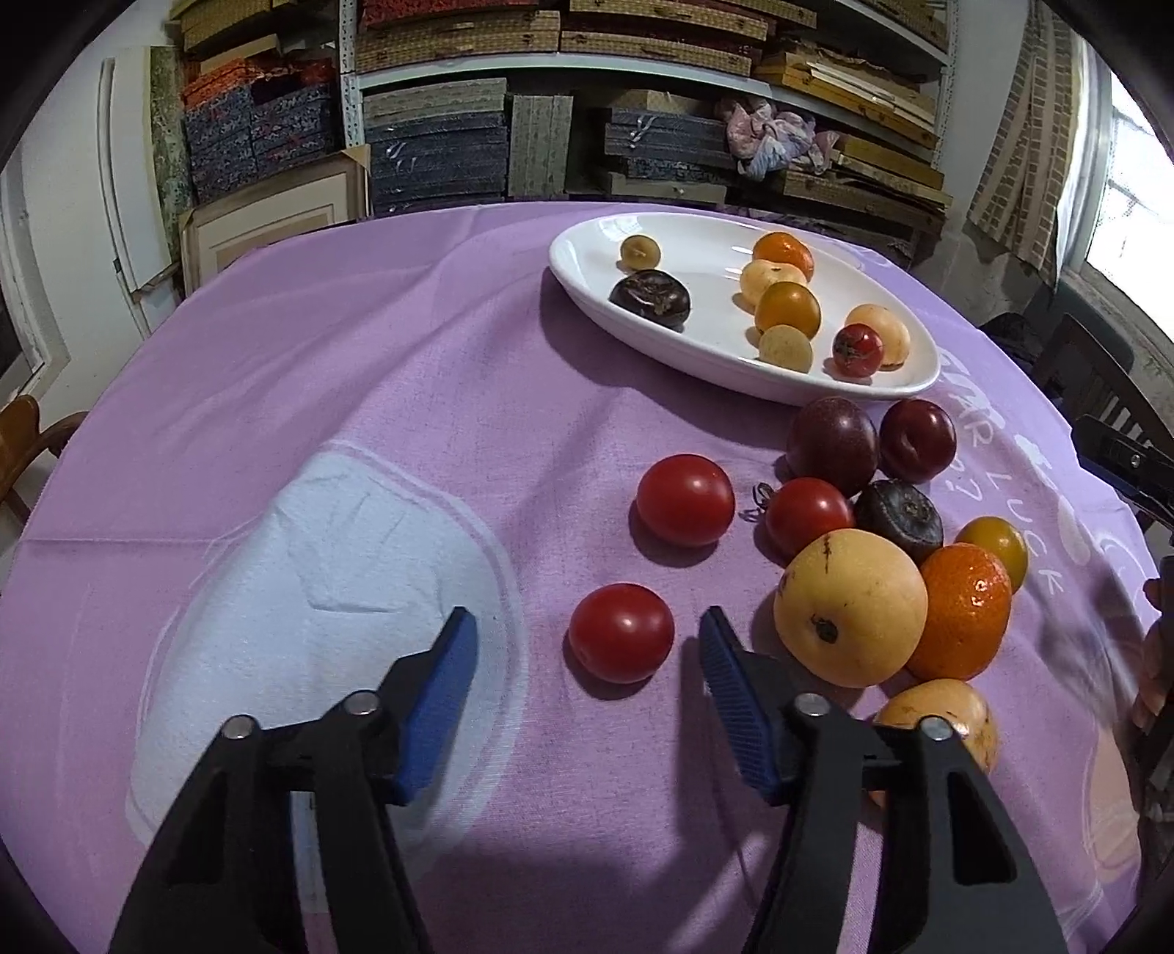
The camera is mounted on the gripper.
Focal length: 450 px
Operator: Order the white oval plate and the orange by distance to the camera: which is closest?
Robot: The orange.
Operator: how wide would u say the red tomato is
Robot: 2.8 centimeters.
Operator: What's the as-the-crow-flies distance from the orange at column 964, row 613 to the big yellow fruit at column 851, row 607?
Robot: 4.3 centimeters.
